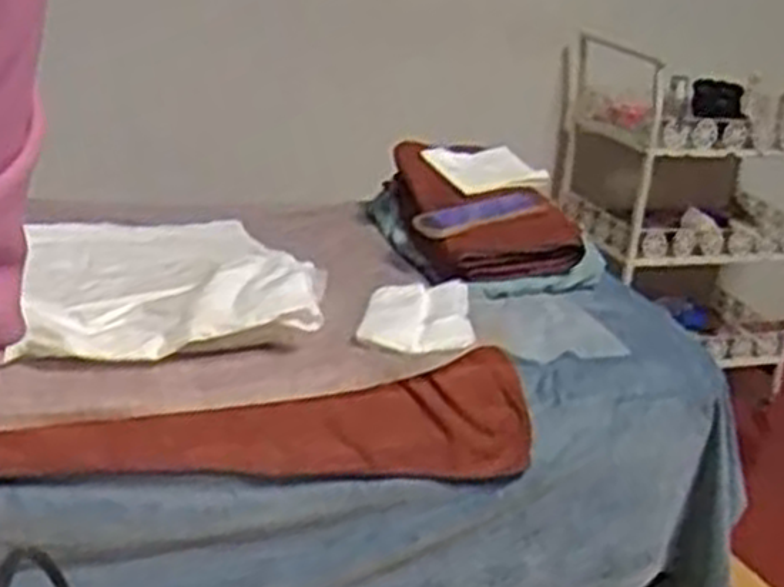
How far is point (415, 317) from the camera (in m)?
1.29
